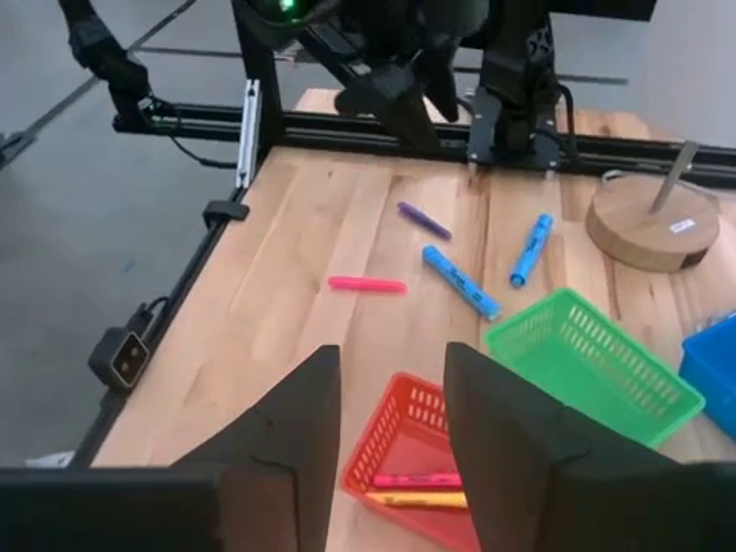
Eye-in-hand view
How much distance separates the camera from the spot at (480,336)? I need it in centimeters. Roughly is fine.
Maybe 53 centimeters.
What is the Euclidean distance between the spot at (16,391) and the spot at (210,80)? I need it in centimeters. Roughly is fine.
Estimated: 189 centimeters.
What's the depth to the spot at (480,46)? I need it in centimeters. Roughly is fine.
63 centimeters or so.
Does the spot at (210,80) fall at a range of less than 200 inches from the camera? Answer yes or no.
Yes
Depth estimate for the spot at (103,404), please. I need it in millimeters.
Around 473 millimeters.
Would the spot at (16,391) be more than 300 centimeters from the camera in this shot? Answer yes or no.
No
